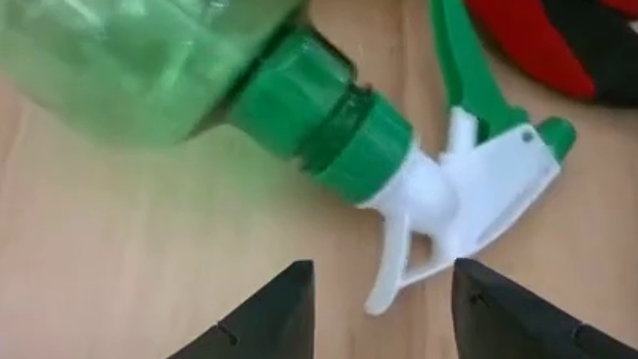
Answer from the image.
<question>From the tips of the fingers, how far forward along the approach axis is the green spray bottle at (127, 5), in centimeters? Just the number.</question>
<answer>1.4</answer>
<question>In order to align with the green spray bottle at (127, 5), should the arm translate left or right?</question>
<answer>left</answer>
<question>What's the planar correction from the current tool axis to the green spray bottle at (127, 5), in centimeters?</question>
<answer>5.3 to the left; 5.5 up</answer>
